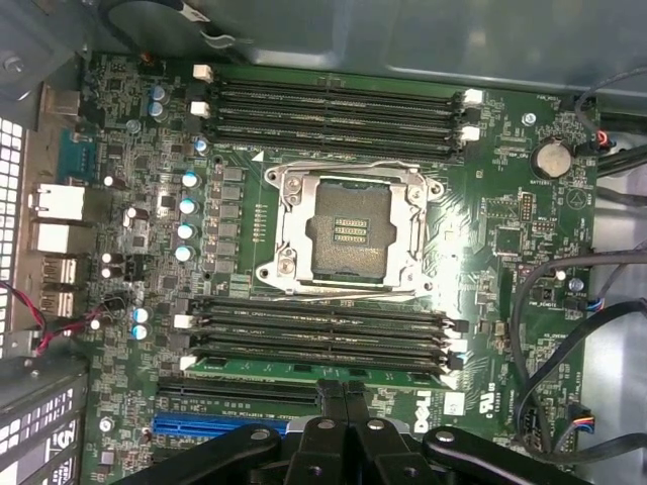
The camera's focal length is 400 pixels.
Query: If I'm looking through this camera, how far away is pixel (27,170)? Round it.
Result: around 19 centimetres
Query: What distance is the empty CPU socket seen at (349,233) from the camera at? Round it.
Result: around 23 centimetres
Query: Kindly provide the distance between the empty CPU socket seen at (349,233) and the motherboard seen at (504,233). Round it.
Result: around 9 centimetres
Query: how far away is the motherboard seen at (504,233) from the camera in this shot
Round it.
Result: around 23 centimetres
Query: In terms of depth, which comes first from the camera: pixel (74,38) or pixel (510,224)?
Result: pixel (74,38)
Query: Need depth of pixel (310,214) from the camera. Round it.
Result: around 22 centimetres
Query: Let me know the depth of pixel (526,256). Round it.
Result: around 23 centimetres
